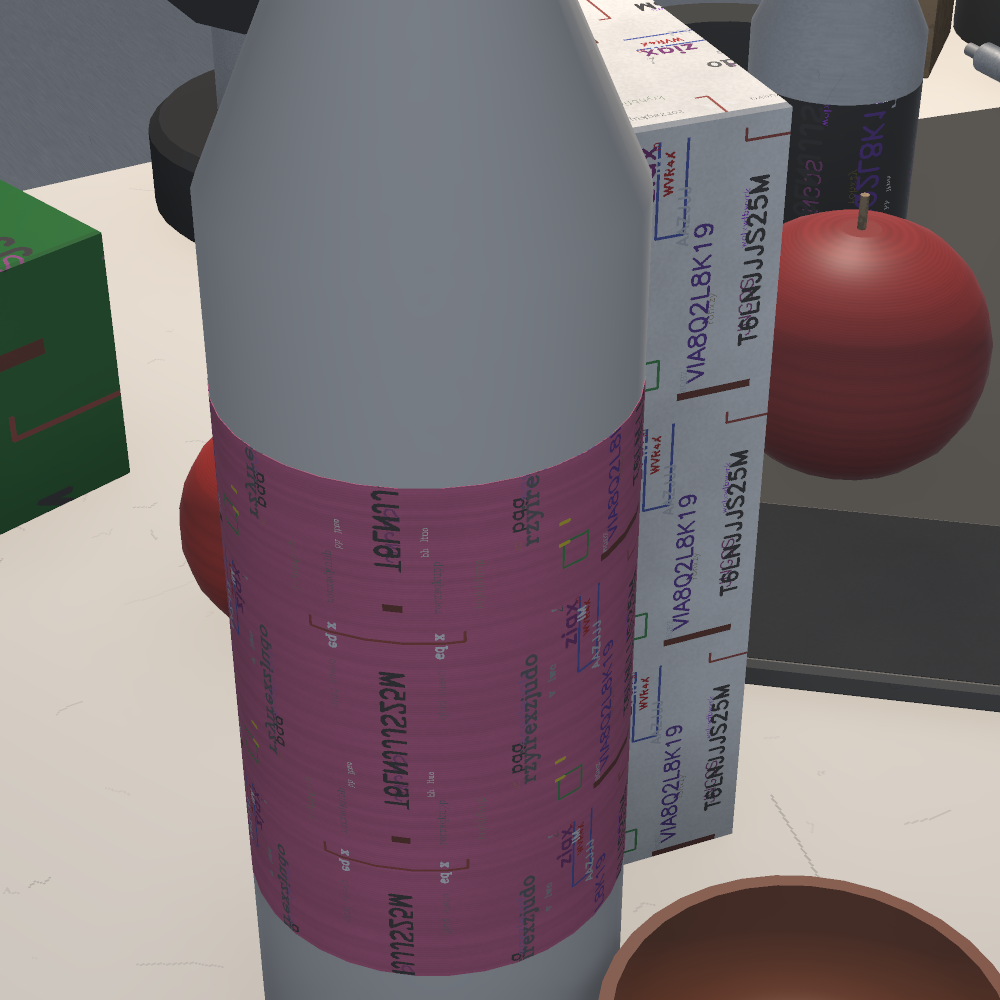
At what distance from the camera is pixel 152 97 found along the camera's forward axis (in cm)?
294.0

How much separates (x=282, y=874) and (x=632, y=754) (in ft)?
0.306

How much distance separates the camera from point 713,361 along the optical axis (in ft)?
1.318

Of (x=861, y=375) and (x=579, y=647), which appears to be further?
(x=861, y=375)

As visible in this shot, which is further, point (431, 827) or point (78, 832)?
point (78, 832)

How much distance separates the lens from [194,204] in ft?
1.081

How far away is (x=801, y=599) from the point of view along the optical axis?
536 mm

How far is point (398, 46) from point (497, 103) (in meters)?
0.017

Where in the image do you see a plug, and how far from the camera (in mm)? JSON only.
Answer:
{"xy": [985, 59], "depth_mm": 846}

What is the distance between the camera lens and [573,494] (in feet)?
1.111

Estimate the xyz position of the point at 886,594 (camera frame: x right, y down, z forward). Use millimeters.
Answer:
(101, 25, 538)

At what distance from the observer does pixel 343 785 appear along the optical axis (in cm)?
36.6

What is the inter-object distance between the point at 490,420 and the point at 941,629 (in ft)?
0.780

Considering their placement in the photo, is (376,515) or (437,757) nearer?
(376,515)

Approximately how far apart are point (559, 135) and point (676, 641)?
0.509 feet

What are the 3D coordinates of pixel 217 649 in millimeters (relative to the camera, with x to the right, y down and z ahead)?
(-74, 39, 536)

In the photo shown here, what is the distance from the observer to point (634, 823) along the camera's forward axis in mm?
462

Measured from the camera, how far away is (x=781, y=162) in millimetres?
383
